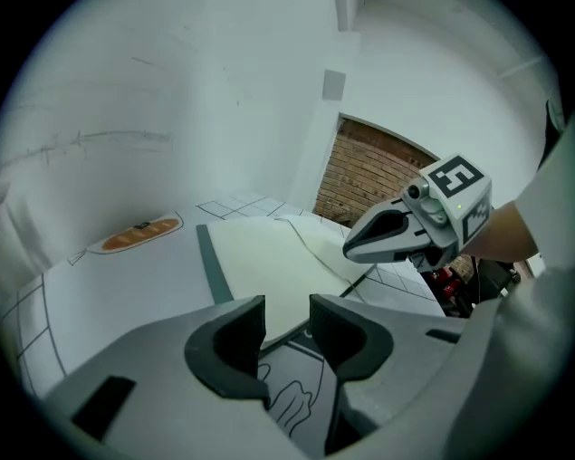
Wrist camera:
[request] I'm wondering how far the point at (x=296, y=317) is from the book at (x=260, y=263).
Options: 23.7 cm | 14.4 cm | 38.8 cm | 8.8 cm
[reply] 8.8 cm
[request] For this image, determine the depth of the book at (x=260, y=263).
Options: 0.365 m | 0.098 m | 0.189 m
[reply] 0.189 m
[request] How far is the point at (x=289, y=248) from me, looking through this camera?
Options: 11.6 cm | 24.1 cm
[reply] 24.1 cm
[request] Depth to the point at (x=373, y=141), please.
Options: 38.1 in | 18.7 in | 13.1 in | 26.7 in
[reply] 38.1 in
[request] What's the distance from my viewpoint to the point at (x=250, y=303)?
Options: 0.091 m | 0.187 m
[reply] 0.091 m
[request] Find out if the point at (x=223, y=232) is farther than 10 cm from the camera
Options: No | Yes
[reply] Yes
